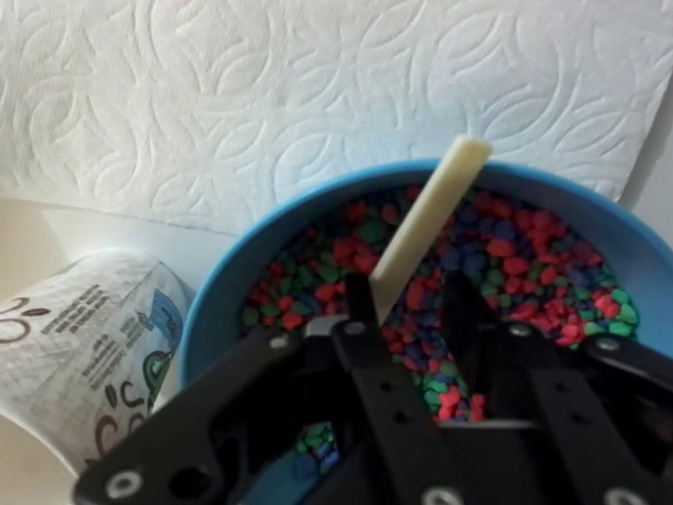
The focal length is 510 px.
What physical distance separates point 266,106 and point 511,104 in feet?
0.303

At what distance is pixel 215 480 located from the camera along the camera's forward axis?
3.25 inches

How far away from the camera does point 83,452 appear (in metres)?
0.136

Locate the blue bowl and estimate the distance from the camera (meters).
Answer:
[664, 280], 0.160 meters

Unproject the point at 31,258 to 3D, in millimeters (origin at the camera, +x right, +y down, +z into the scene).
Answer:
(-142, 3, 233)

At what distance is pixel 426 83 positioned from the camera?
19.4cm

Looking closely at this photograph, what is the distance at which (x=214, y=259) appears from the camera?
230 millimetres

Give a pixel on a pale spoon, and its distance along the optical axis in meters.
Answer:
(429,217), 0.142 meters

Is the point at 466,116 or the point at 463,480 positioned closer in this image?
the point at 463,480

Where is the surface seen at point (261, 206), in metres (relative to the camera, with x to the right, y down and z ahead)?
(-0.032, -0.019, 0.216)

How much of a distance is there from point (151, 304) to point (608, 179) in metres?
0.185

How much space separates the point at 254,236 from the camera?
150 millimetres

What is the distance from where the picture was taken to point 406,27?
7.34 inches

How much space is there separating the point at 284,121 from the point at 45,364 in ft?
0.391

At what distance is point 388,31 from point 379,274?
9.2 centimetres

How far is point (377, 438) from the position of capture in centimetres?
8.3

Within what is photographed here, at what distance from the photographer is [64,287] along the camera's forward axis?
186 millimetres

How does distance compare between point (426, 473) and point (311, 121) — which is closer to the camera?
point (426, 473)

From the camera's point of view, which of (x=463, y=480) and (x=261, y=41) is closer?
(x=463, y=480)

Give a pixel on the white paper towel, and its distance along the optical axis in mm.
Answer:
(208,105), 199 mm
